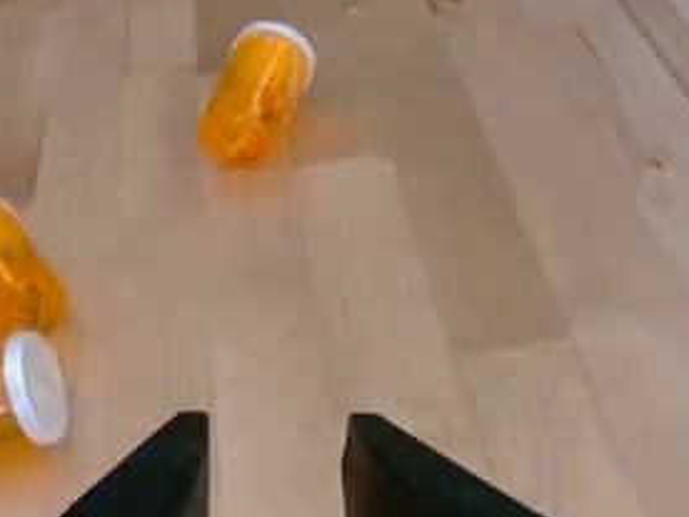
more remote of the point at column 670, row 470 and the point at column 33, row 273	point at column 33, row 273
the point at column 193, row 513 z distance from camera (millimeters)	82
nearer to lens (the point at column 433, row 415 / the point at column 333, row 218)	point at column 433, row 415
extra depth of the point at column 303, row 51 over the point at column 577, row 318 (millimeters)	98
